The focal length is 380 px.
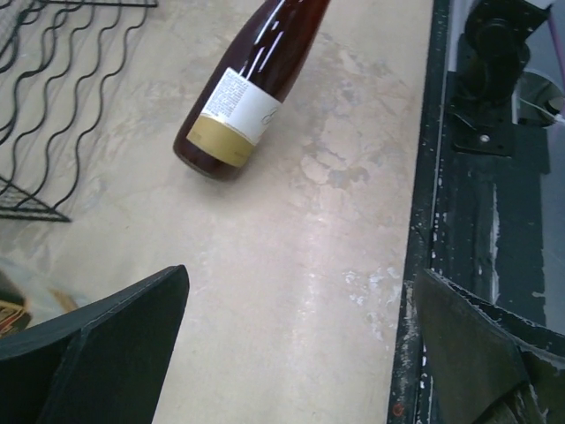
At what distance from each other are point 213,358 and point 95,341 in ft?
0.963

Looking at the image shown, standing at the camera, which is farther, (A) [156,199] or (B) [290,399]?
(A) [156,199]

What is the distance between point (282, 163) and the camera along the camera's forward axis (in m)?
0.453

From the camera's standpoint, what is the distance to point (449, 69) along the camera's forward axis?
49.5 cm

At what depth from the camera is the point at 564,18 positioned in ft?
1.674

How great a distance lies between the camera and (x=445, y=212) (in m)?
0.401

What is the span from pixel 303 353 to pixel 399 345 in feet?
0.300

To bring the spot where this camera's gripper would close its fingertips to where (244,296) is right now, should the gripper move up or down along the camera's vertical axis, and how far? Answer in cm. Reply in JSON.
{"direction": "down", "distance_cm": 5.9}

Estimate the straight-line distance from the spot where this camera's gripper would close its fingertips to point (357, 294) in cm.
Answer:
24.4

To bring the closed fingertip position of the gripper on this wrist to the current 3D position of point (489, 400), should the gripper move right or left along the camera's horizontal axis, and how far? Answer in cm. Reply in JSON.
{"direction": "right", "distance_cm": 3.9}

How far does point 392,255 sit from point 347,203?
0.251 feet

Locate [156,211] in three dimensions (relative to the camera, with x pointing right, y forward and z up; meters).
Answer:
(-0.139, 0.439, 0.000)

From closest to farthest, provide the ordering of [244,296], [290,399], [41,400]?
[41,400]
[290,399]
[244,296]

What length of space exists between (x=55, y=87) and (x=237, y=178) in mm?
295

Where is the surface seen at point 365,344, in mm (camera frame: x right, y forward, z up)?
(79, 354, -125)

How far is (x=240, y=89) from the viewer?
1.192ft

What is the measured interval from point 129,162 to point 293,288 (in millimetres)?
252

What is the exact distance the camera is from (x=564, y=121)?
1.420ft

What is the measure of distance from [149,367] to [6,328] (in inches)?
8.38

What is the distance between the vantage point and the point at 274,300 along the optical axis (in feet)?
1.251

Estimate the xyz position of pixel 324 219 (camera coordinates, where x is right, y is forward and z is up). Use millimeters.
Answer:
(47, 415, -8)

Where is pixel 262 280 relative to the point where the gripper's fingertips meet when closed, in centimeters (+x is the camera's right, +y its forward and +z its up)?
(-2.7, 24.4, -4.5)

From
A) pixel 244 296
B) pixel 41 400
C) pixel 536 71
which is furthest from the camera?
pixel 536 71

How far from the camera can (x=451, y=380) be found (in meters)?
0.104

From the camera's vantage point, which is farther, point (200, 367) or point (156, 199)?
point (156, 199)

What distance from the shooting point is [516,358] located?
6.9cm

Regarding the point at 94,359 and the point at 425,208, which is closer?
the point at 94,359
